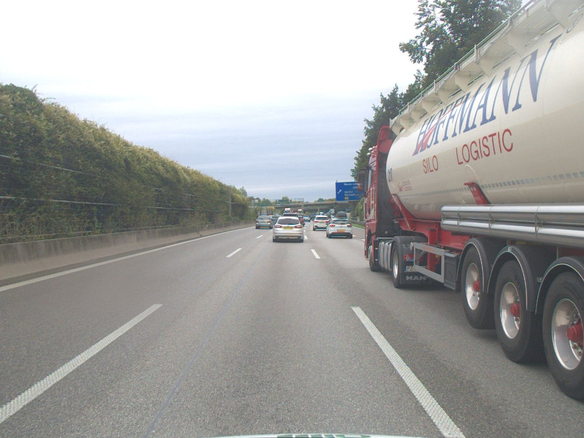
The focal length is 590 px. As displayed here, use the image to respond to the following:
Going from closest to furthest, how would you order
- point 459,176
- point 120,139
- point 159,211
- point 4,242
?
point 459,176
point 4,242
point 120,139
point 159,211

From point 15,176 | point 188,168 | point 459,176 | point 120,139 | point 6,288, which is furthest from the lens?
point 188,168

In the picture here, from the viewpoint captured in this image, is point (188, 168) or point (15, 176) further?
point (188, 168)

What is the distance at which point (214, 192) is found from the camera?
172 ft

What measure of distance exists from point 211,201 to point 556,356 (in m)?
45.7

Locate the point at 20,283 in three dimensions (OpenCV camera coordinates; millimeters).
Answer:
(-5947, 1345, 12911)

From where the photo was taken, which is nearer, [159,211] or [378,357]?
[378,357]

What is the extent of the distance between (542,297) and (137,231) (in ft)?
71.4

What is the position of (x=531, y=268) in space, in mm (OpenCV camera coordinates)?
(2444, 485, 6002)

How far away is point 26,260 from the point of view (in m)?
14.7

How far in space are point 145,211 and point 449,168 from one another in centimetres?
2195

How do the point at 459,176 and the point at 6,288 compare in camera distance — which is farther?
the point at 6,288

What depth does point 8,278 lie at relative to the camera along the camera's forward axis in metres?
13.3

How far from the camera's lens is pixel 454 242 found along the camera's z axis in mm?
10470

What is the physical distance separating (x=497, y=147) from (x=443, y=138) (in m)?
2.35

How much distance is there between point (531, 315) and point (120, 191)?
829 inches

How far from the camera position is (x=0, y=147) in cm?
1496

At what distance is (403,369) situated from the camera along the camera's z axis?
5.99 meters

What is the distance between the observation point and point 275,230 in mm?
33343

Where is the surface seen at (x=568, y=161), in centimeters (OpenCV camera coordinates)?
(256, -50, 546)

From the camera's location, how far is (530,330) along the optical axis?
6087 millimetres

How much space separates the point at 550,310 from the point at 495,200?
230 cm

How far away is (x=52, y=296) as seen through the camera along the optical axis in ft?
36.0
